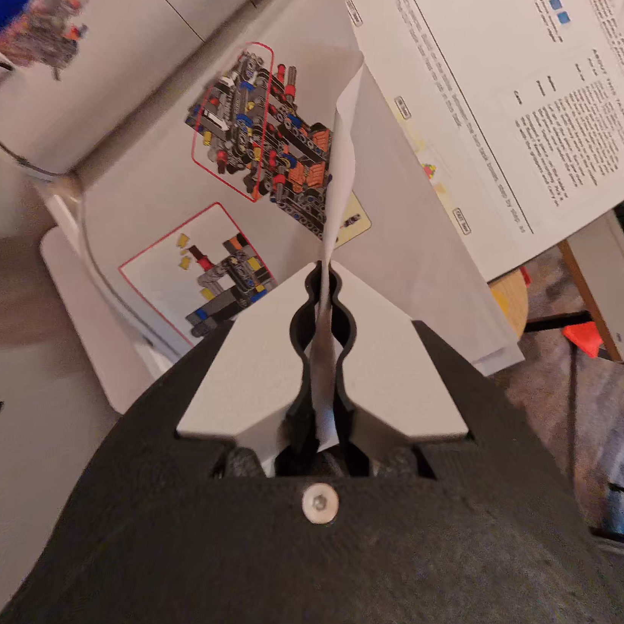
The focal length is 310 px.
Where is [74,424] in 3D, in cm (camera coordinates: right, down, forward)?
(-23.2, 10.8, 31.9)

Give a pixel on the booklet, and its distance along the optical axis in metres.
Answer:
[165, 227], 0.186 metres

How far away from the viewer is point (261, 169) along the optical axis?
6.71 inches

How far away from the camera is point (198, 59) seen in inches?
6.57

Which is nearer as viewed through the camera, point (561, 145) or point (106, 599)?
point (106, 599)

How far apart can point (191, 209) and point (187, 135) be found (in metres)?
0.04

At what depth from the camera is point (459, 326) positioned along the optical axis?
0.17 metres

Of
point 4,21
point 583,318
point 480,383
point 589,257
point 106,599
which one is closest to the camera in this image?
point 106,599

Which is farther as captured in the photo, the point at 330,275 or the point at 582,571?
the point at 330,275

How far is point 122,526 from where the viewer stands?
0.05 m

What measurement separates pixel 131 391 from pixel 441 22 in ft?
1.34

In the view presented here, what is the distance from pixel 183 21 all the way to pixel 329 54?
0.252 ft

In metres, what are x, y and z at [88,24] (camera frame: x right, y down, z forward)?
(-0.115, -0.149, 0.153)

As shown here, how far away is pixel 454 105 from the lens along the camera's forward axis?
0.541 ft

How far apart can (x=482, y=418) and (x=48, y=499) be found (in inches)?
15.37

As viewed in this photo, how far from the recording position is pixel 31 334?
0.32 meters

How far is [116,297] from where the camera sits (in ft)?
0.65

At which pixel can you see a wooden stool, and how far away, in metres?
(508, 306), 0.179 metres

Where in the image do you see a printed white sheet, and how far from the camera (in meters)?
(512, 65), 0.168 meters

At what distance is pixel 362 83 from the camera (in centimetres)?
15.4
